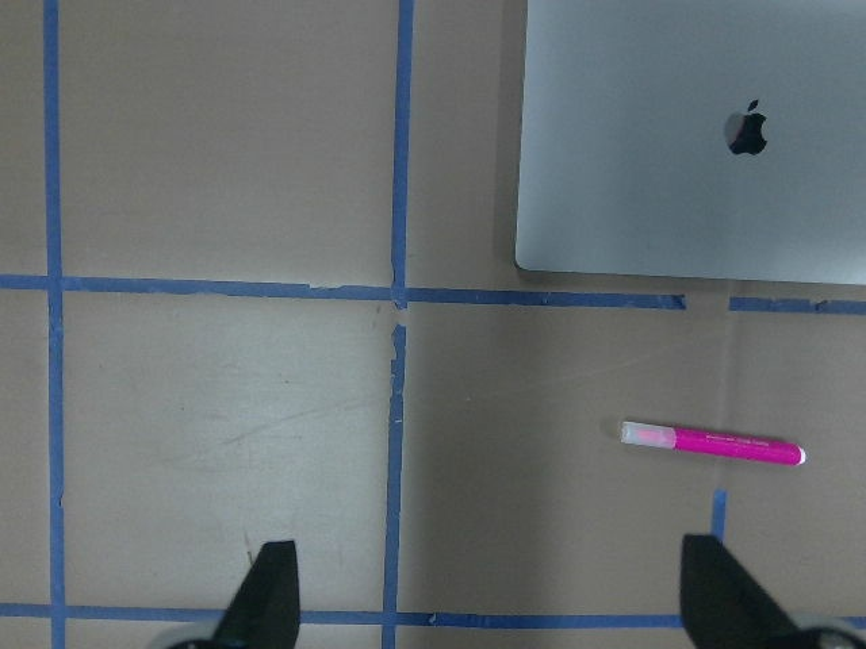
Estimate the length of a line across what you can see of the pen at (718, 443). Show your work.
Physical size ≈ 13.7 cm
Edge pixels: (620, 430), (805, 456)
Size in pixels = √((805 - 620)² + (456 - 430)²) = 187 px
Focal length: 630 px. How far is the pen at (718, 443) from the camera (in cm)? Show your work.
Depth = focal length · physical size / size in pixels = 630 · 13.7 / 187 = 46.2 cm
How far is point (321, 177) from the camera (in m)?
0.439
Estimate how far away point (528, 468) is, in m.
0.460
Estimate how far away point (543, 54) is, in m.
0.430
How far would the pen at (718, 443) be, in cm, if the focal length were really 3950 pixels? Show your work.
Depth = focal length · physical size / size in pixels = 3950 · 13.7 / 187 = 289.4 cm
